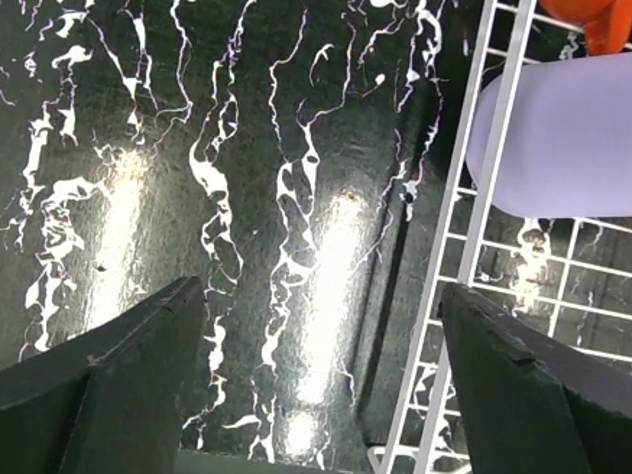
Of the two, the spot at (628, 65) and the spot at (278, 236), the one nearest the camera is the spot at (628, 65).
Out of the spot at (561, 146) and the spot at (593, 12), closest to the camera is the spot at (561, 146).
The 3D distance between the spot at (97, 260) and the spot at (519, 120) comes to 9.9 in.
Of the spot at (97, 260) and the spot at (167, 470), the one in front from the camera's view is the spot at (167, 470).
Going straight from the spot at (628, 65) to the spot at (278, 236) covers 8.4 in.
